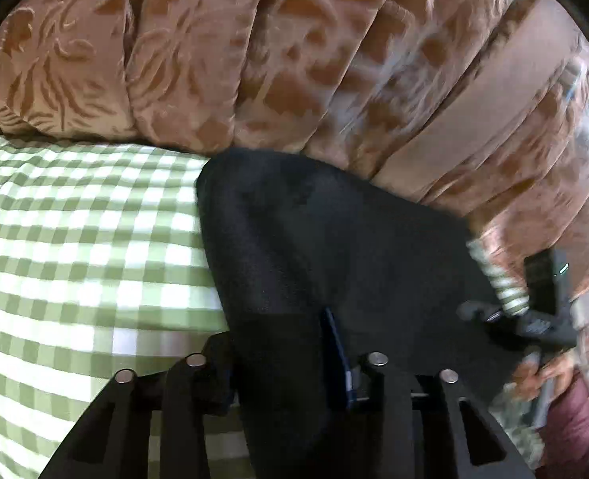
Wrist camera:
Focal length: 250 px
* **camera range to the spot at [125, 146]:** 19cm
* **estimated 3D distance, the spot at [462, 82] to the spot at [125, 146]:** 35cm
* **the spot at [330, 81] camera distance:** 17cm
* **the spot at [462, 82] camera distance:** 17cm
